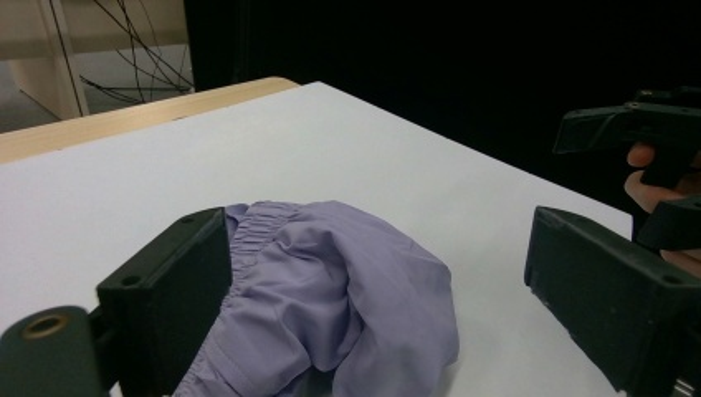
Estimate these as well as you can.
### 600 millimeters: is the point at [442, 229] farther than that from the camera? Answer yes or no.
No.

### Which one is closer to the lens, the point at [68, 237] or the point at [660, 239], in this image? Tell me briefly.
Looks like the point at [660, 239].

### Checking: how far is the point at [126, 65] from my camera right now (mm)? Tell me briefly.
Depth: 2033 millimeters.

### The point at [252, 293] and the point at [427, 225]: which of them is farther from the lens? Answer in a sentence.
It would be the point at [427, 225].

